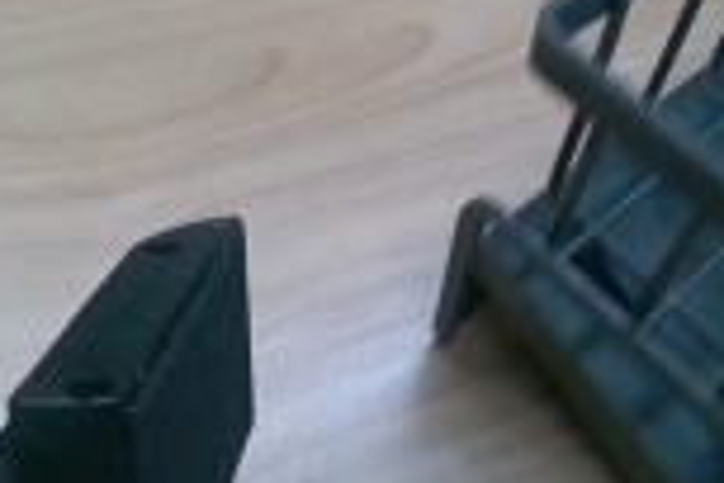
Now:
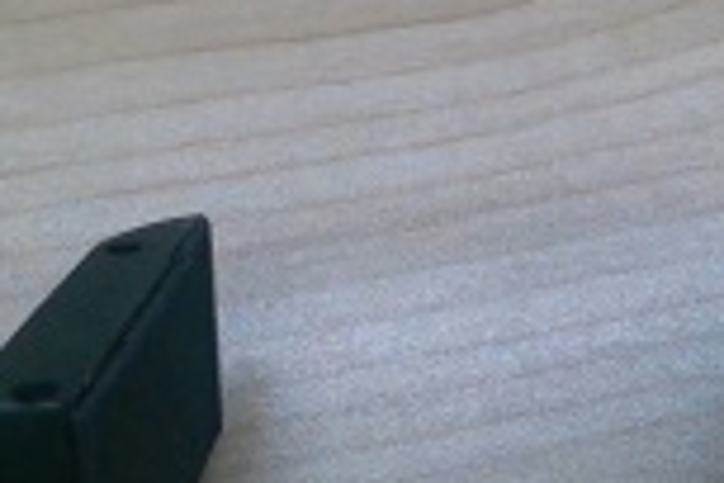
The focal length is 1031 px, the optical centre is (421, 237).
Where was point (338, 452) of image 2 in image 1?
out of view
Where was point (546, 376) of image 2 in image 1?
out of view
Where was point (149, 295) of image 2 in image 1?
on the gripper
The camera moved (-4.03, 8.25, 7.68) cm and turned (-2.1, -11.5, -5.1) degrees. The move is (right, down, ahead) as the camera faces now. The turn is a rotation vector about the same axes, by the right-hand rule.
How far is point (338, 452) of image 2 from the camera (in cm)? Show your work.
Match in image 1: out of view, so can't triangulate
Depth by eye ≈ 10.9 cm
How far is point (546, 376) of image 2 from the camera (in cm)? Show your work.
Match in image 1: out of view, so can't triangulate
Depth by eye ≈ 11.4 cm
